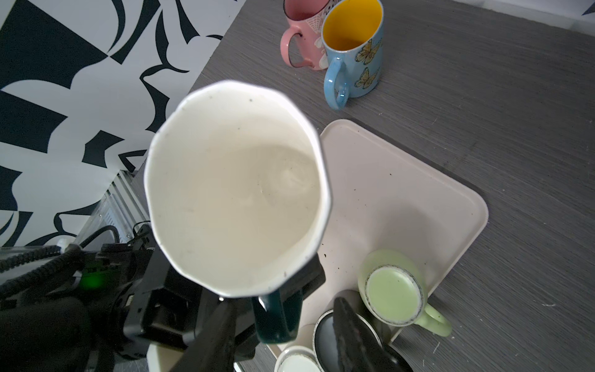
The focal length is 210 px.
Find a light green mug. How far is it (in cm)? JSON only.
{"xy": [393, 291], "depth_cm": 22.7}
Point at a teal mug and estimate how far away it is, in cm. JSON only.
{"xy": [352, 26], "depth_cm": 32.9}
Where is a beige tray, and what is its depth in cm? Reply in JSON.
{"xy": [401, 207], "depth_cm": 32.7}
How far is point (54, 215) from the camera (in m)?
0.578
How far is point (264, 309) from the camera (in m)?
0.099
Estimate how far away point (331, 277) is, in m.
0.350
